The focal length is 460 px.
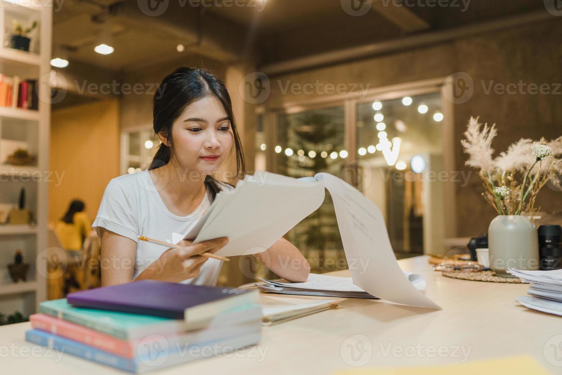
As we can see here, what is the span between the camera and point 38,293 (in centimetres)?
298

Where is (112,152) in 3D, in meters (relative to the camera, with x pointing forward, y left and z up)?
(6.87, 2.54, 0.52)

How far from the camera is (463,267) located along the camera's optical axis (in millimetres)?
1684

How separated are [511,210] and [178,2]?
3.91 metres

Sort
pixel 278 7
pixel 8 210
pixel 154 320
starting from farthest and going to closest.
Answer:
pixel 278 7
pixel 8 210
pixel 154 320

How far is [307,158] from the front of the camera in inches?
214

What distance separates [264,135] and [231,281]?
180 cm

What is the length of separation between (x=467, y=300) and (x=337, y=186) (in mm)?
518

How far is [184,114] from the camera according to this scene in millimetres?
1417

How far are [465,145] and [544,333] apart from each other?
2.85 feet

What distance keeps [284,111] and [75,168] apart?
389 centimetres

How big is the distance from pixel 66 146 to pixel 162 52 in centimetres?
281

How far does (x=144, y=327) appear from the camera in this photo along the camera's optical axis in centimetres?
57

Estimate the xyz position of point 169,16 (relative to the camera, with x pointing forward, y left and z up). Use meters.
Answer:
(4.40, 1.08, 1.65)

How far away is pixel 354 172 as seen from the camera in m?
4.95

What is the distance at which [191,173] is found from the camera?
1.48 meters

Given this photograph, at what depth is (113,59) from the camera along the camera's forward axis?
634cm

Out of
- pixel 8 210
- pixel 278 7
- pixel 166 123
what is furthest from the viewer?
pixel 278 7

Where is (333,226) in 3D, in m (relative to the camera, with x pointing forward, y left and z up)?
(5.25, -0.60, -0.45)

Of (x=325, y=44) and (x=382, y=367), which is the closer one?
(x=382, y=367)

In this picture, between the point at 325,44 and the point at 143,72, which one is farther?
the point at 143,72

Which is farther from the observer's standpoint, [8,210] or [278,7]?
[278,7]

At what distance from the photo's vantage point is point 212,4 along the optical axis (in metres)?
4.57
